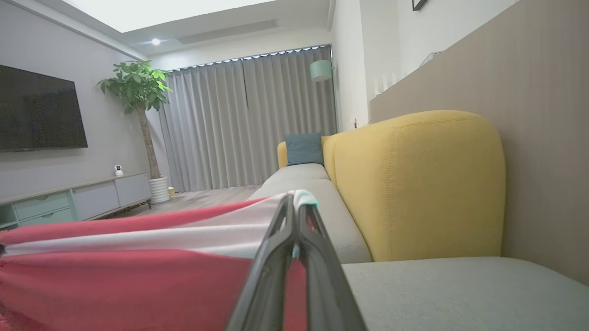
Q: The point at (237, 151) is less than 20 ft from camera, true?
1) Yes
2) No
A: 1
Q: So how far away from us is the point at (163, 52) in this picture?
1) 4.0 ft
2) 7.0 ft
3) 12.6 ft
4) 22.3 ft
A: 3
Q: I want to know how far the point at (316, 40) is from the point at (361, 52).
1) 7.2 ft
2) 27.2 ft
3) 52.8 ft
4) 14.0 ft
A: 1
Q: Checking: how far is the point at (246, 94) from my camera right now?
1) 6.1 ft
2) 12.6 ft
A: 2
